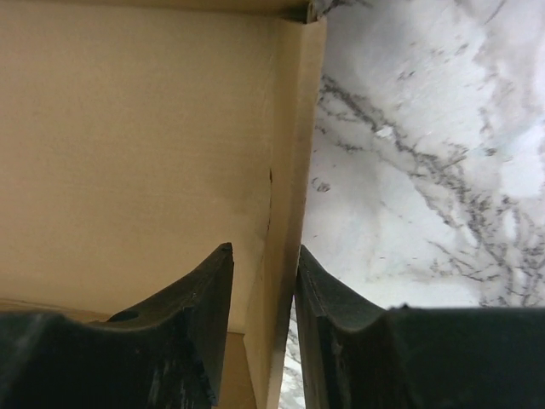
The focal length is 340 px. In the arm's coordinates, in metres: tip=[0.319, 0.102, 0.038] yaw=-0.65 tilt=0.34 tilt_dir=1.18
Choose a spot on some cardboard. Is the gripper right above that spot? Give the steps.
Cardboard: pixel (156, 125)
Where the gripper would land: (267, 225)
Error right in the picture ≈ -0.048 m
Error up in the picture ≈ 0.049 m
Picture right, in the arm's axes = (cos(yaw), sin(yaw)) = (cos(-0.65), sin(-0.65)) = (0.796, -0.605)
Picture up, in the arm's axes = (-sin(yaw), cos(yaw)) = (0.605, 0.796)
Move = error right · picture right + error up · picture up = -0.048 · (0.796, -0.605) + 0.049 · (0.605, 0.796) = (-0.009, 0.068) m
Target = tip + move = (0.319, 0.102) + (-0.009, 0.068) = (0.310, 0.170) m
Length of the move = √((-0.009)² + 0.068²) = 0.069 m
Lined up (within 0.02 m)? 0.069 ≥ 0.02, so no
